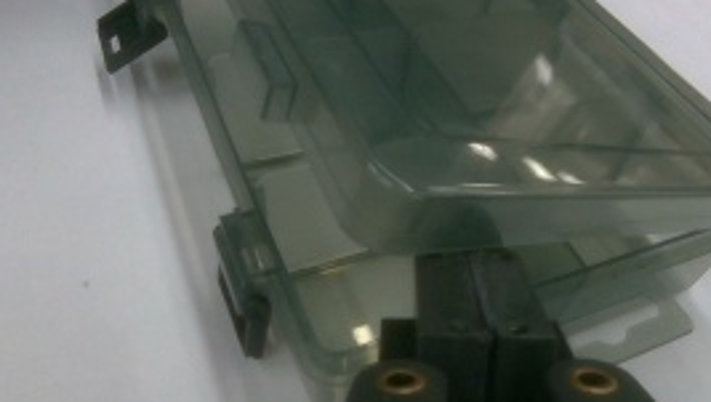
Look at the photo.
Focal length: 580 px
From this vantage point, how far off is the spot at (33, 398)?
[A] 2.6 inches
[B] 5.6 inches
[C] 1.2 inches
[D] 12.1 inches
B
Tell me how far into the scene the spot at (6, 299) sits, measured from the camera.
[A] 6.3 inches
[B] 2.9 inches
A
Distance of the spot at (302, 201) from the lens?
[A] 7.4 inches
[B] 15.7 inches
A
